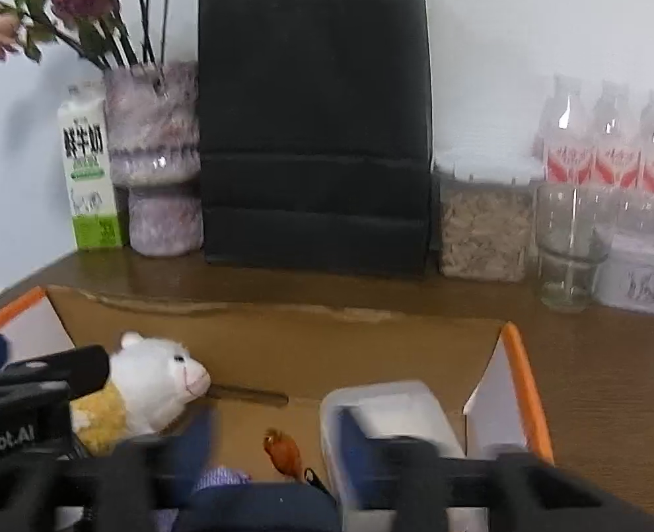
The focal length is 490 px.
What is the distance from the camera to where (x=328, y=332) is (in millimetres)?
295

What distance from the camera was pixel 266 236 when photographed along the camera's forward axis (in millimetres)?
546

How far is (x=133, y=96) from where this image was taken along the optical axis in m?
0.516

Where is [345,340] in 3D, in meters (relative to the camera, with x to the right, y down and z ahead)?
(0.011, 0.045, 0.294)

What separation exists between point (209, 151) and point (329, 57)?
0.173m

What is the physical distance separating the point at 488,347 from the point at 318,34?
0.352m

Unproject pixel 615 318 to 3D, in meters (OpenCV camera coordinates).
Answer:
(0.289, 0.046, 0.428)

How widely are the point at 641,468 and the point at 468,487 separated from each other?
25.0 centimetres

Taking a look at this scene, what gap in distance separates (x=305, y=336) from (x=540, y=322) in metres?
0.247

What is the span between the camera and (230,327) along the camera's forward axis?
30.7 cm

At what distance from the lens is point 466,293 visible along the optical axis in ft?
1.599

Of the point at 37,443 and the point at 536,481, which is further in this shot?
the point at 37,443

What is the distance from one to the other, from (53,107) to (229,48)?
0.395 m

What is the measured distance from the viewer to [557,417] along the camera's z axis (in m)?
0.299

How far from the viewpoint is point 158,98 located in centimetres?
52.1

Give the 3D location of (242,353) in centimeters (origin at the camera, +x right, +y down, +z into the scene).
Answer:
(-5.4, 5.6, 31.2)

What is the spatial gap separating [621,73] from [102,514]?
24.99 inches

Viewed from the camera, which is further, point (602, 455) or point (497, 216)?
point (497, 216)

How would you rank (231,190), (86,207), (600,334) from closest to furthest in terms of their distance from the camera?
(600,334) < (231,190) < (86,207)

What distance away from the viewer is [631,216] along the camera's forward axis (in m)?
0.478

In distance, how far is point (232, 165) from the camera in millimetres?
533

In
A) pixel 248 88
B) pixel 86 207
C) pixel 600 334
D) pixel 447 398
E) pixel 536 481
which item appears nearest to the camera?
pixel 536 481

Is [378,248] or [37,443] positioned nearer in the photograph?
[37,443]
